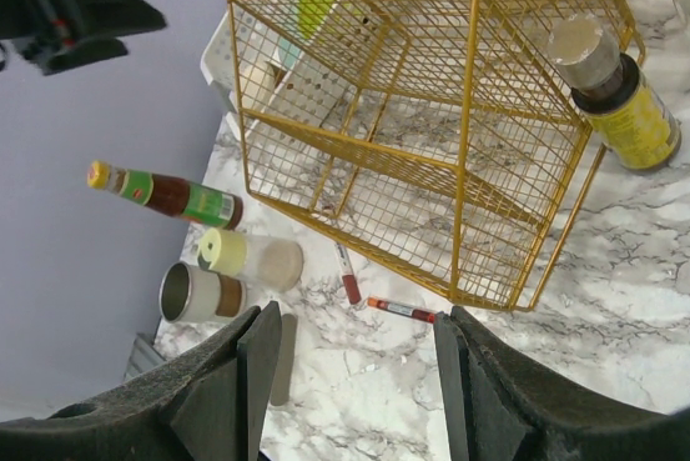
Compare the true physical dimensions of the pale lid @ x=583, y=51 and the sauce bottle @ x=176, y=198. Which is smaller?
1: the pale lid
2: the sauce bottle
1
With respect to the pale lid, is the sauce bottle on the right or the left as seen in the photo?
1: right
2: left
2
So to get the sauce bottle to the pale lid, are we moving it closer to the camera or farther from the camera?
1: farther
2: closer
2
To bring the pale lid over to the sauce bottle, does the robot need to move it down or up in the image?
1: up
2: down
2
